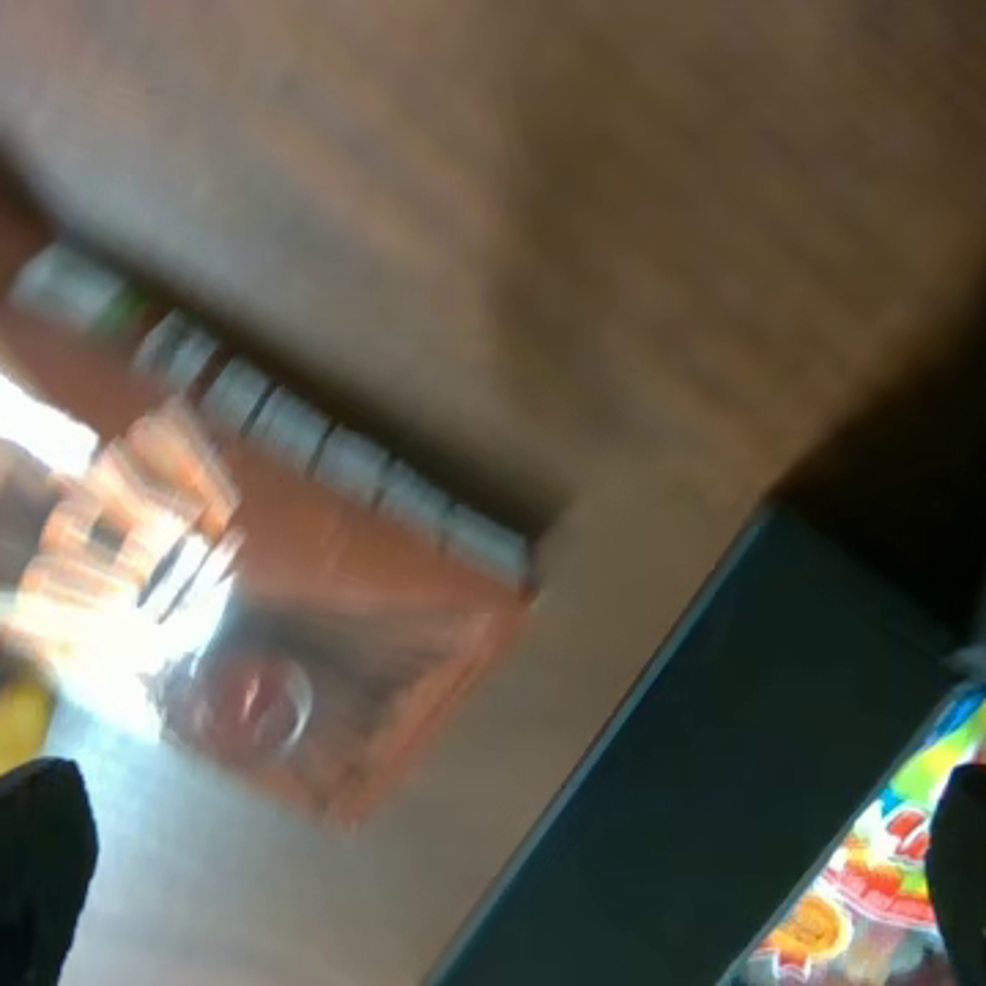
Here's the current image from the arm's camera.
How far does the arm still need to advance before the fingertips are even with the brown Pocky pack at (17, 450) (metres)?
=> About 0.077 metres, forward only.
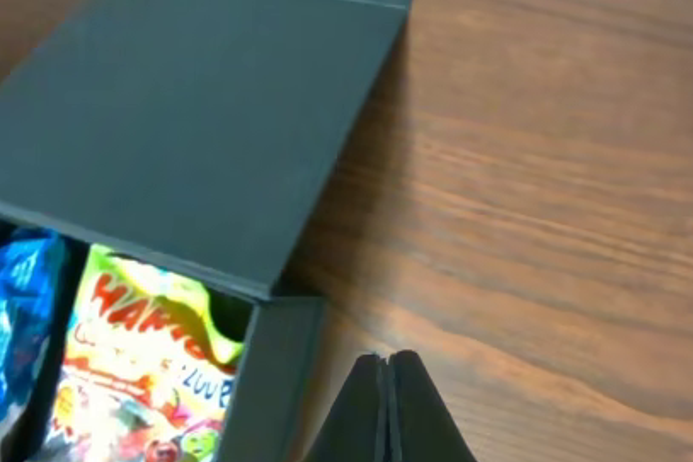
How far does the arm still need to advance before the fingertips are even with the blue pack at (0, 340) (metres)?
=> About 0.157 metres, forward only.
